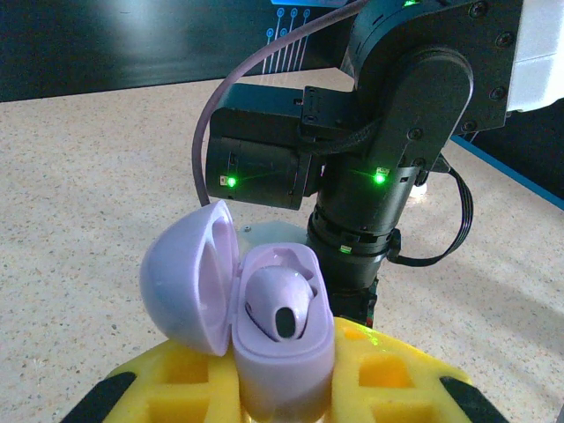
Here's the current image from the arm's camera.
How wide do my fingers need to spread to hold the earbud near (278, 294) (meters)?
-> 0.012 meters.
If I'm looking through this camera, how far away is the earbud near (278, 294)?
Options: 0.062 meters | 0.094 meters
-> 0.062 meters
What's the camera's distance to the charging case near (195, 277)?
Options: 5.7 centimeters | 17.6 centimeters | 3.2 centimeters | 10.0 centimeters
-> 5.7 centimeters
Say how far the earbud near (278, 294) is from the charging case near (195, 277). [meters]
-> 0.015 meters.
